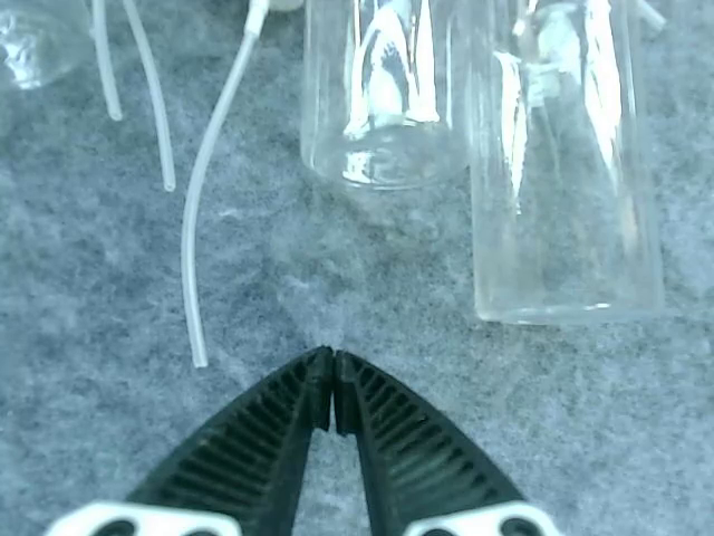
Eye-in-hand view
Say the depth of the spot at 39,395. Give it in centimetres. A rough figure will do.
approx. 13 cm
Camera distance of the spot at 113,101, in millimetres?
approx. 145 mm
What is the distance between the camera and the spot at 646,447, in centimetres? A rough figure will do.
approx. 14 cm
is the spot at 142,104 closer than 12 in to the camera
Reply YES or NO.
YES
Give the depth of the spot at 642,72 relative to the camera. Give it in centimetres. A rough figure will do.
approx. 15 cm
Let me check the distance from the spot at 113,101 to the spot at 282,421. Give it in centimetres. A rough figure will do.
approx. 11 cm
